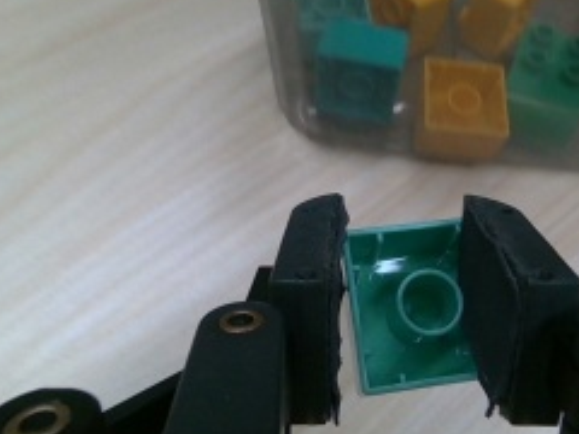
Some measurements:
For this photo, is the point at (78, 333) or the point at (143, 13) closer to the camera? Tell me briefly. the point at (78, 333)
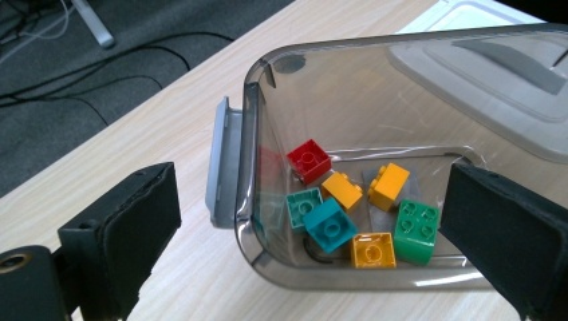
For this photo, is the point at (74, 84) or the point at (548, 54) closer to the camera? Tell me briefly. the point at (548, 54)
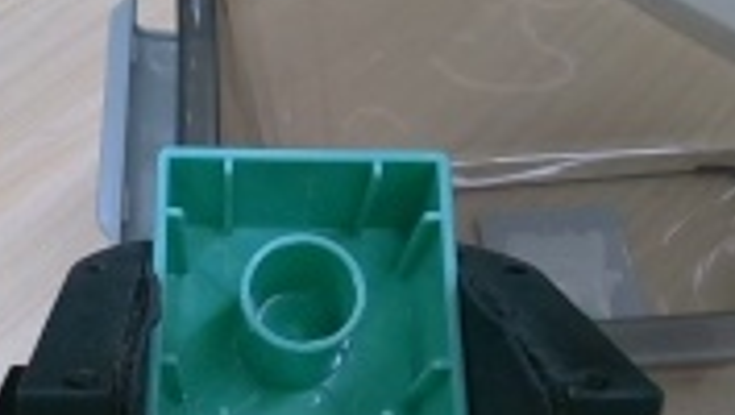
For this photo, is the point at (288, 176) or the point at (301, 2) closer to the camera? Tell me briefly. the point at (288, 176)
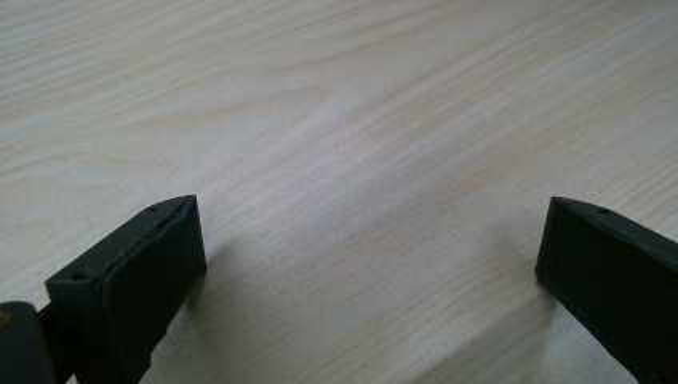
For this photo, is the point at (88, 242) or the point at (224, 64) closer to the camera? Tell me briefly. the point at (88, 242)
